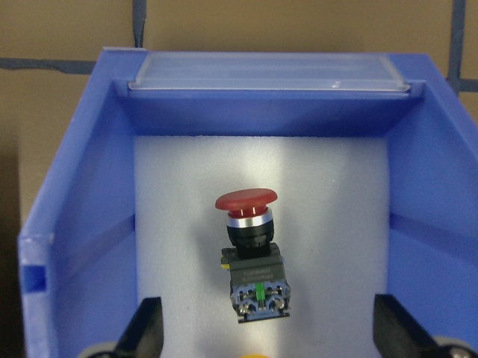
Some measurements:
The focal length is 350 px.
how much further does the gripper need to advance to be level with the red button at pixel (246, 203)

Approx. 4.8 cm.

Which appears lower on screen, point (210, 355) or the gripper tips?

Point (210, 355).

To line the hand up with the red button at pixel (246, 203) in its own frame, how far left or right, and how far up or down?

0.8 cm left, then 3.8 cm up.

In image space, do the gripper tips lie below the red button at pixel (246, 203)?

Yes.

